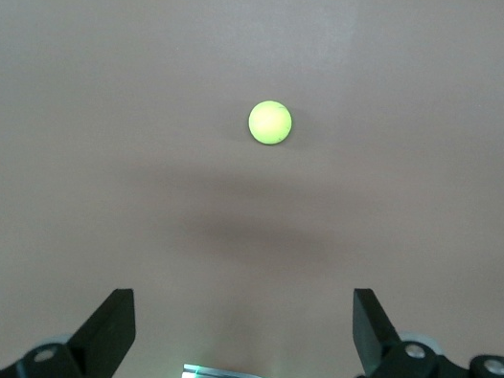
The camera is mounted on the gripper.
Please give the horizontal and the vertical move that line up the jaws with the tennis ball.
Translate 13 mm to the right and 83 mm up.
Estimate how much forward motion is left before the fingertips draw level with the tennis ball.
396 mm or so.
